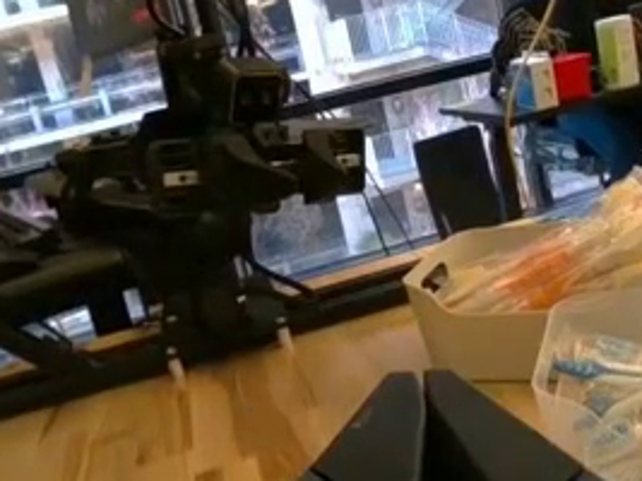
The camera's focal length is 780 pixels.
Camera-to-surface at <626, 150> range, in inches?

123.1 in

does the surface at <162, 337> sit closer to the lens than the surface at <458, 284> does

no

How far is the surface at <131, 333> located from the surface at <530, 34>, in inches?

85.2 in

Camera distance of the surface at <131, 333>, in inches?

34.4 in

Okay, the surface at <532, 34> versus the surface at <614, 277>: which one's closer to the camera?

the surface at <614, 277>

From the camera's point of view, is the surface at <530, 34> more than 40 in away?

yes

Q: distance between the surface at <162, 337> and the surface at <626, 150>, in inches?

108.7 in

